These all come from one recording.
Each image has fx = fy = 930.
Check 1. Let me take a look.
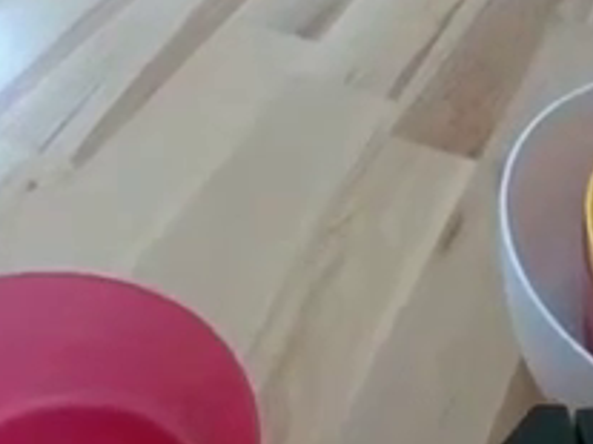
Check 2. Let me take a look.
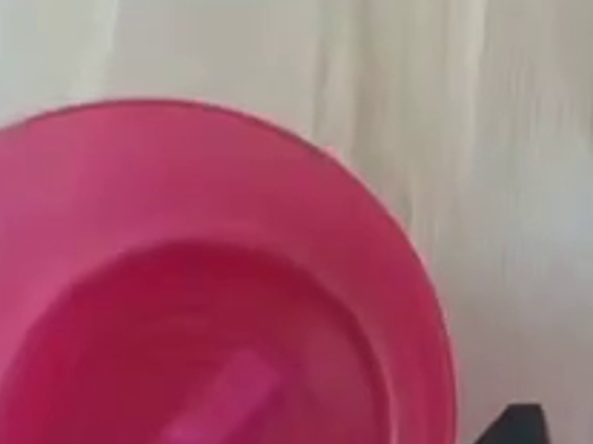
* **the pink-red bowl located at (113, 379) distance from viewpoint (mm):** 225
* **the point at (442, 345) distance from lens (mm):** 176
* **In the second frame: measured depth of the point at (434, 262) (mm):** 222
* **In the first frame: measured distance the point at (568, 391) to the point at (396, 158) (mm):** 153
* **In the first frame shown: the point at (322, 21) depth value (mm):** 458
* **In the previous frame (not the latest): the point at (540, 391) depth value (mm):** 301
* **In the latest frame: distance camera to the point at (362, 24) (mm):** 247
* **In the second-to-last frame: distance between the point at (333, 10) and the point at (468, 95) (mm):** 89
